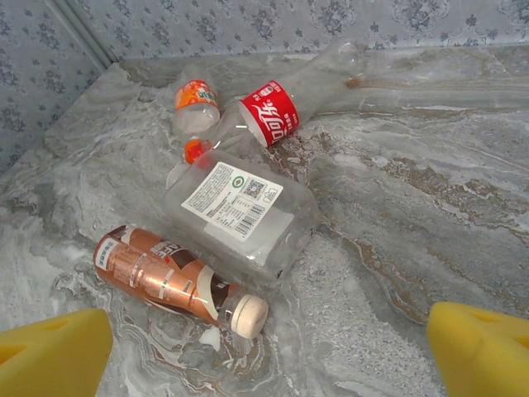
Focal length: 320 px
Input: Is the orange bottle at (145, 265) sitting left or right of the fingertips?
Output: left
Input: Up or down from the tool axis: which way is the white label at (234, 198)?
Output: down
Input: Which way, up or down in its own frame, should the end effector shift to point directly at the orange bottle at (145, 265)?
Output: down
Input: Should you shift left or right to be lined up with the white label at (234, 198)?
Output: left
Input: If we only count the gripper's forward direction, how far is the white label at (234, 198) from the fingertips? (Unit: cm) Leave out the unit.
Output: 19.6
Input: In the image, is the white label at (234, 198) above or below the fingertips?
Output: above
